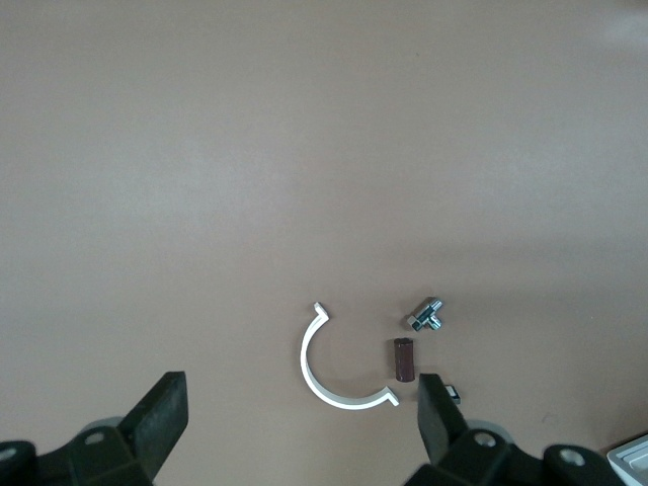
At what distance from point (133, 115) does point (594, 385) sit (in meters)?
0.832

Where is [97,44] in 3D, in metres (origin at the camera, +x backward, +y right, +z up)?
(-0.576, -0.340, 0.301)

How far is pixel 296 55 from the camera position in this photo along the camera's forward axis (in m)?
0.578

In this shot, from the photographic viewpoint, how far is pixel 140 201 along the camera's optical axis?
59.5 centimetres

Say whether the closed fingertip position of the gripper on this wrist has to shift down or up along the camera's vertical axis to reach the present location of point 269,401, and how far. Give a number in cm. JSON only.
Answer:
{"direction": "down", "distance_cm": 18.3}

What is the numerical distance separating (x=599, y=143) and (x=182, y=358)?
723 mm

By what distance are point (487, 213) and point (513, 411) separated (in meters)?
0.321

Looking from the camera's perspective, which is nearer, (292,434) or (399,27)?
(399,27)

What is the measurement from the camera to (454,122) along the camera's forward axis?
0.586 metres

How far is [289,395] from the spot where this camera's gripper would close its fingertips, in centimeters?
49.1

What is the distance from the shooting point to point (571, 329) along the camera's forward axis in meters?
0.613

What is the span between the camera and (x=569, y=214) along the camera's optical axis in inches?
23.55

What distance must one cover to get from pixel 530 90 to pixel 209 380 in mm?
663

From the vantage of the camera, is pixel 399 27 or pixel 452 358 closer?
pixel 399 27

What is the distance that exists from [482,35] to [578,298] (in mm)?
427

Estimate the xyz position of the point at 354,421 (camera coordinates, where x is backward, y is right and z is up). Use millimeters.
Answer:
(-624, 44, -279)

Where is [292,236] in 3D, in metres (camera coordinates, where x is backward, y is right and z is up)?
(-0.600, -0.054, 0.017)

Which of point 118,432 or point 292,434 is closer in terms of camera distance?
point 118,432

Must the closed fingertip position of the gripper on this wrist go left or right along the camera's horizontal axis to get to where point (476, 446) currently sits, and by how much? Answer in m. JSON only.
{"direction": "right", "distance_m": 0.051}

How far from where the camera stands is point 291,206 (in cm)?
59.6

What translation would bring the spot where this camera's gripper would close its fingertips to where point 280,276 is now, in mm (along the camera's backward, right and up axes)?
(-441, -61, 17)

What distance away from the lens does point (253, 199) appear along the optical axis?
595 mm

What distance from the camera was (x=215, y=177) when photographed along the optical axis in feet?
1.942

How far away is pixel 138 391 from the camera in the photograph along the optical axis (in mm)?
620

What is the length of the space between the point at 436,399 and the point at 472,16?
618 mm
